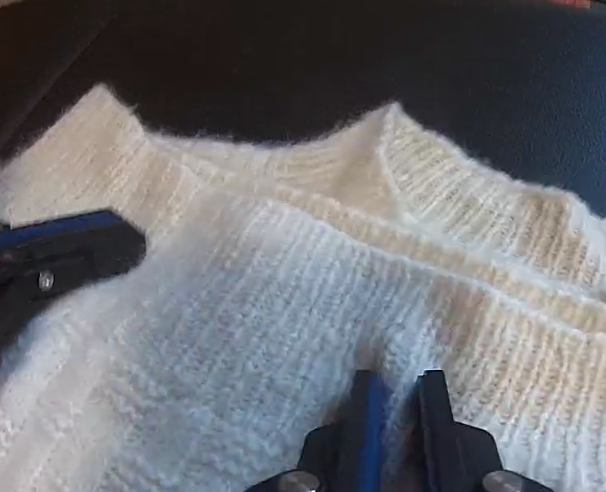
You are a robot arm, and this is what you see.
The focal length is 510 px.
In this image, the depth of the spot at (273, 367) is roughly 12.6 cm.
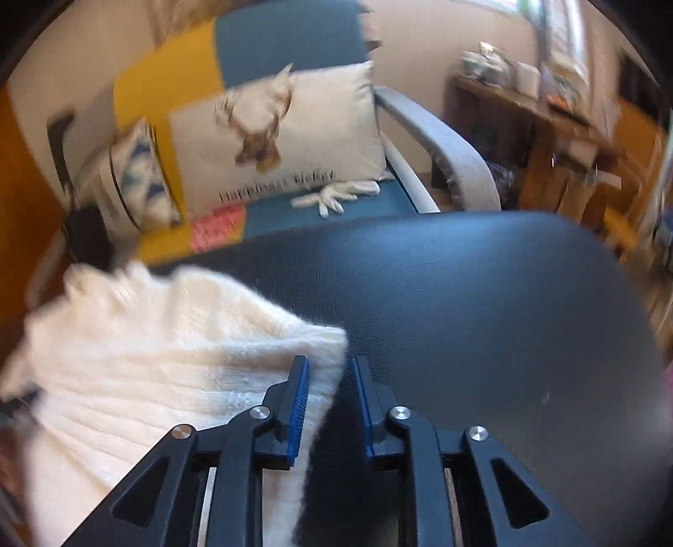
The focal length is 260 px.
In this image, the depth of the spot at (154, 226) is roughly 58.5 cm.
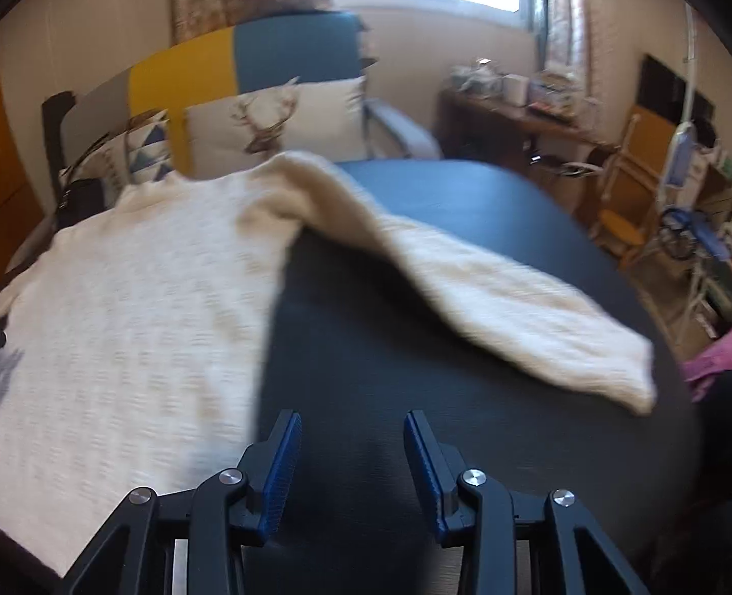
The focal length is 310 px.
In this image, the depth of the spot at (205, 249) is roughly 23.8 cm.
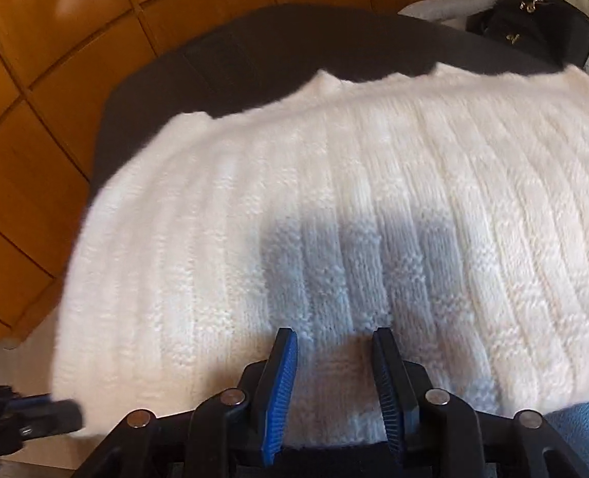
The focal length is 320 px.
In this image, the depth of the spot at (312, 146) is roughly 16.5 cm.
